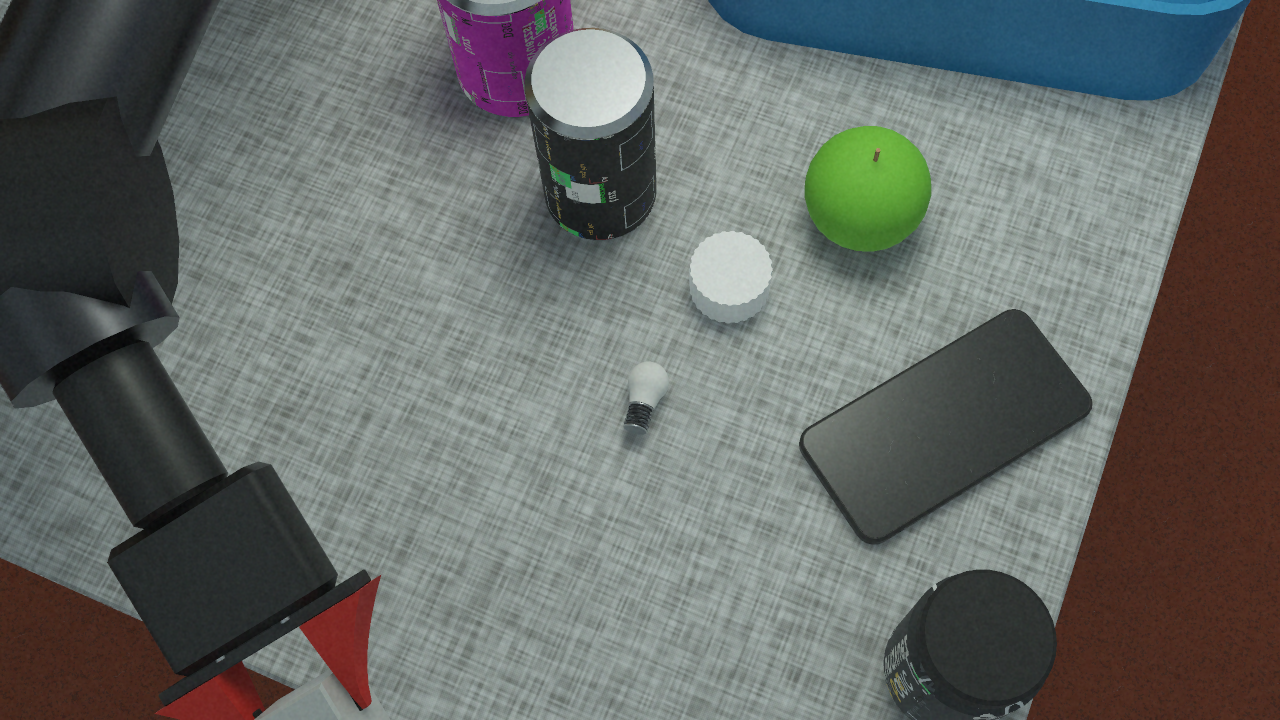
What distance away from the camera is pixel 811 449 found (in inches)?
28.48

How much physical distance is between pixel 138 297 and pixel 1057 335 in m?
0.484

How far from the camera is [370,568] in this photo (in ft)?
2.342

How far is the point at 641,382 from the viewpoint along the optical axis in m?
0.726

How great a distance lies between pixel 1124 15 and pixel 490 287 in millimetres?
384

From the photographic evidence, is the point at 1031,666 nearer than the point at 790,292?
Yes

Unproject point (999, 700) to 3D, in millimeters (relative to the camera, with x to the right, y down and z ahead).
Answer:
(156, 148, 582)

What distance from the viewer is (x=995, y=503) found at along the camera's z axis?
2.357 ft

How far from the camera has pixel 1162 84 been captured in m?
0.792

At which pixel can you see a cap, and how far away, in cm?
[730,276], 74.4 cm

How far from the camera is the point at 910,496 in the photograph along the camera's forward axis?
0.712 meters

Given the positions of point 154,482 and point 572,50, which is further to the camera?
point 572,50

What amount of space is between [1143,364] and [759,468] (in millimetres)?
1163

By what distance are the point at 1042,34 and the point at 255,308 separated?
47.8cm

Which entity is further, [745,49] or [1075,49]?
[745,49]

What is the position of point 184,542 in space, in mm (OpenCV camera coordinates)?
(-192, 77, 566)

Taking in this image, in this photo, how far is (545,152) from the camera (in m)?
0.706

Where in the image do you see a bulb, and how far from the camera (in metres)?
(644, 395), 0.726 metres

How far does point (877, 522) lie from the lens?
708 mm
